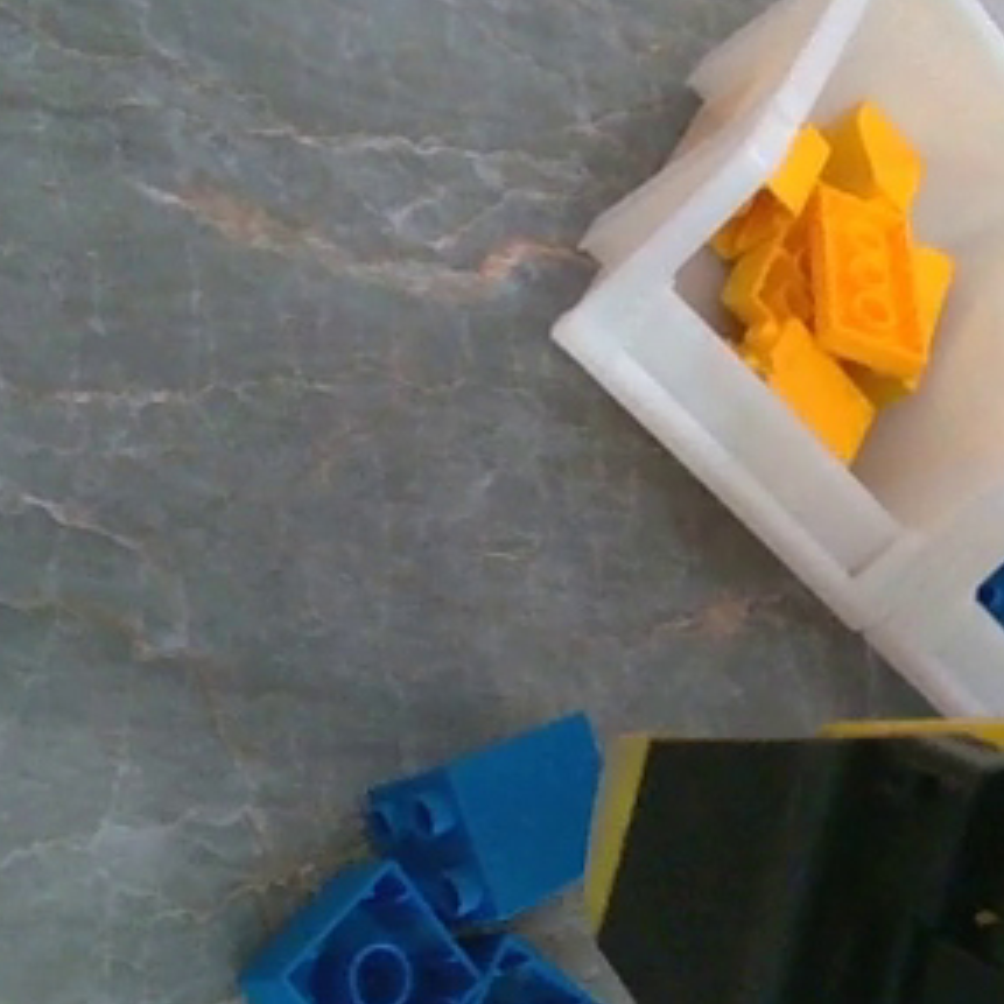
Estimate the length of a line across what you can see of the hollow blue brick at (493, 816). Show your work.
Real size ≈ 3.2 cm
Edges: (470, 752), (527, 906)
Size in pixels = √((527 - 470)² + (906 - 752)²) = 164 px
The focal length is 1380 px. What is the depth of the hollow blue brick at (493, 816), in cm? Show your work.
Distance = focal length × real size / size in pixels = 1380 × 3.2 / 164 = 26.9 cm
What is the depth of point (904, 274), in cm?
41.7
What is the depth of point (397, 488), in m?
0.324
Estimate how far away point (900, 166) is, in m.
0.453
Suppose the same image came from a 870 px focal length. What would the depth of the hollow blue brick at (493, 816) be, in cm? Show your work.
Distance = focal length × real size / size in pixels = 870 × 3.2 / 164 = 17.0 cm
